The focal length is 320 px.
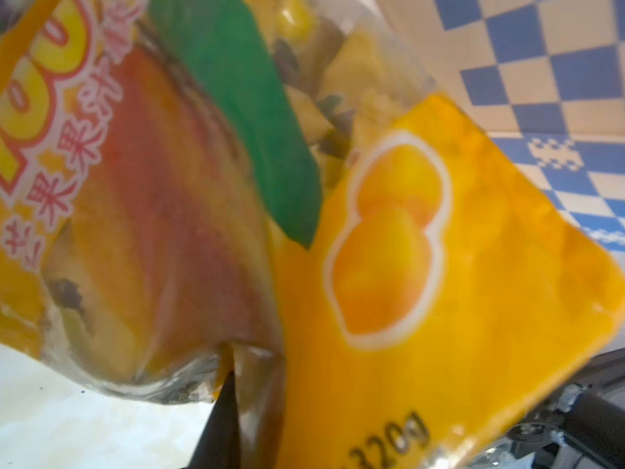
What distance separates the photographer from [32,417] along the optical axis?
0.12m

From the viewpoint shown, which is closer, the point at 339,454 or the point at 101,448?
the point at 339,454

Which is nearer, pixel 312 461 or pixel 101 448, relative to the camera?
pixel 312 461

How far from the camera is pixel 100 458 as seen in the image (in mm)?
145

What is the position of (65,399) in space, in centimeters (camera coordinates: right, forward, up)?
(-11.0, 13.0, -6.9)

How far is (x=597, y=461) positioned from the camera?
387 millimetres

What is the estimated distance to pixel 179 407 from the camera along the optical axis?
0.532 feet

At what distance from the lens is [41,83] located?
0.07m

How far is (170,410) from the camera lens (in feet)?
0.53

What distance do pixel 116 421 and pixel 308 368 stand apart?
14.3 centimetres

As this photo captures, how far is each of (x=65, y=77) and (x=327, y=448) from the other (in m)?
0.10

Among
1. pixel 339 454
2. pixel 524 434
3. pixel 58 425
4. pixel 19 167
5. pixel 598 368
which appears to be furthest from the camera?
pixel 598 368

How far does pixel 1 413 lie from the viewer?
117 millimetres

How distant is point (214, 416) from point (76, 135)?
0.239 ft

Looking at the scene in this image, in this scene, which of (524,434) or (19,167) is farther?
(524,434)

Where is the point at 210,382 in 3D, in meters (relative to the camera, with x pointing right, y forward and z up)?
(-0.028, 0.087, -0.038)

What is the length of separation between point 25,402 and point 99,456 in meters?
0.04

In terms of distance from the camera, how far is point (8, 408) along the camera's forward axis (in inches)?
4.65

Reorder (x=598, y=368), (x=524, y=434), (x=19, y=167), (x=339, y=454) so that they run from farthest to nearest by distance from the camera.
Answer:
(x=598, y=368), (x=524, y=434), (x=19, y=167), (x=339, y=454)

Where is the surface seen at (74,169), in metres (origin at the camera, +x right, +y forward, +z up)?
(-0.062, 0.072, 0.016)

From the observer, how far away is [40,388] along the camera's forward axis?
123 mm

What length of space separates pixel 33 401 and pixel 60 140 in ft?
0.39

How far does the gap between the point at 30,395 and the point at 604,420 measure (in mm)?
516
